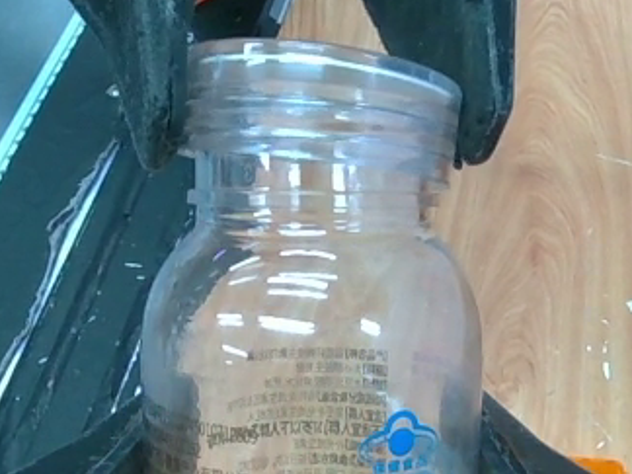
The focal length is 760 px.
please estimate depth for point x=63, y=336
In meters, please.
0.367m
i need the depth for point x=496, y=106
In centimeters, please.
10.9cm
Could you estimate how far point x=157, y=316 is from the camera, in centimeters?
10.7cm
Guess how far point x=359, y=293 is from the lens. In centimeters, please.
9.6cm
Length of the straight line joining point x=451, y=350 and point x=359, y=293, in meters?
0.017m
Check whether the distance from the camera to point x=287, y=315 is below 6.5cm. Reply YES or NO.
NO
